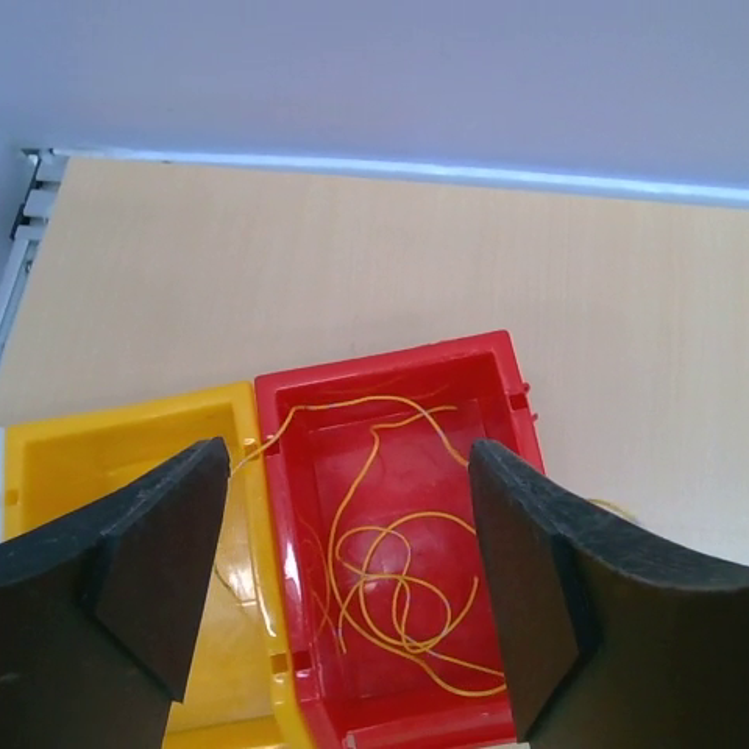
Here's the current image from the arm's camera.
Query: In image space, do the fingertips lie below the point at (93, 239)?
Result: yes
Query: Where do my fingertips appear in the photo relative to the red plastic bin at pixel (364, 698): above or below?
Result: above
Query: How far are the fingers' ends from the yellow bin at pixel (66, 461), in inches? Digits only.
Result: 8.4
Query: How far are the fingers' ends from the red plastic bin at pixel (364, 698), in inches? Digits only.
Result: 8.2
